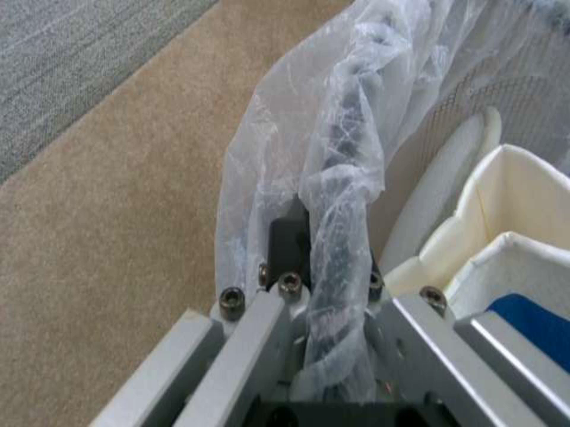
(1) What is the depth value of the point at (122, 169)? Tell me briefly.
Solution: Estimated at 41.5 centimeters.
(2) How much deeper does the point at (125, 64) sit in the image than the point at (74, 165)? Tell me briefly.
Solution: Around 10.0 centimeters, I think.
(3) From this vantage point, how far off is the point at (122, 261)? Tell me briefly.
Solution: It's about 36.1 centimeters away.
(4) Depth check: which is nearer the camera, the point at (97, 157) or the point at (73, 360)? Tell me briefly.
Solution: The closer one is the point at (73, 360).
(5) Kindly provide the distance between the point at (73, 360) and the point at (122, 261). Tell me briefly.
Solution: Looks like 9.5 centimeters.
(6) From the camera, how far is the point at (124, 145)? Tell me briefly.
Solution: The camera is 43.3 centimeters from the point at (124, 145).
